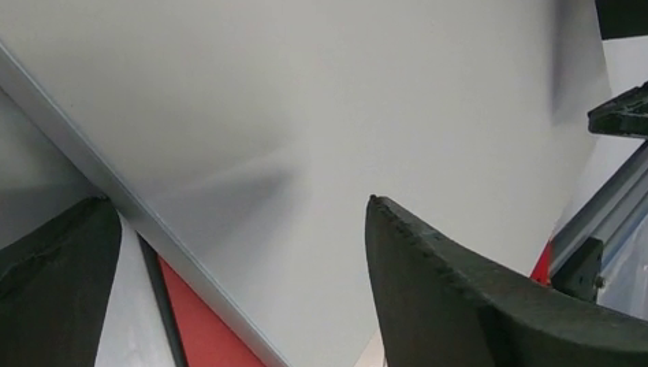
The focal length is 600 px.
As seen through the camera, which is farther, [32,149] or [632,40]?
[632,40]

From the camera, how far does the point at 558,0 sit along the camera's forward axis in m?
0.28

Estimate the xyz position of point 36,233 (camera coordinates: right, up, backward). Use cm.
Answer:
(-5.5, -1.0, -10.7)

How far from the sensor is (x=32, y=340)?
89 millimetres

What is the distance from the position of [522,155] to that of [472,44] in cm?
7.2

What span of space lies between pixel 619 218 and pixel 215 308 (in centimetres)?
50.5

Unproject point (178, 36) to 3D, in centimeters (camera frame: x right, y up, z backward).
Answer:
(-3.2, 3.3, -12.7)

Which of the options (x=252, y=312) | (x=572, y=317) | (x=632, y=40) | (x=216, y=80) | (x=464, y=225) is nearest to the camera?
(x=572, y=317)

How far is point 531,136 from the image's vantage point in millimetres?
279

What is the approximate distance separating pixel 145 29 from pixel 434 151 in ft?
0.41

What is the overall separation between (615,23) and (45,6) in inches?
11.61

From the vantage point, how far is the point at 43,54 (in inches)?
4.12

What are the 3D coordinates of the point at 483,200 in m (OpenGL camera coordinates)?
(0.064, -0.006, -0.255)

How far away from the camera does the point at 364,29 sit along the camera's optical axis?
0.577 feet

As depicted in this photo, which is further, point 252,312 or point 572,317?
point 252,312

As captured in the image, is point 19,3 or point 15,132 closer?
point 19,3

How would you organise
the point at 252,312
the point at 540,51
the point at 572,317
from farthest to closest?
1. the point at 540,51
2. the point at 252,312
3. the point at 572,317

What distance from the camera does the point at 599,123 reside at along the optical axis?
27.5 cm

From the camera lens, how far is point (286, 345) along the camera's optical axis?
0.18m

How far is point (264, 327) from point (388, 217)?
60 millimetres

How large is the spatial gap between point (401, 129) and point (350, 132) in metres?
0.03

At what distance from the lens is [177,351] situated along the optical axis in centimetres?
17.4

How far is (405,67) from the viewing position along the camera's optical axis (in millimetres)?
195
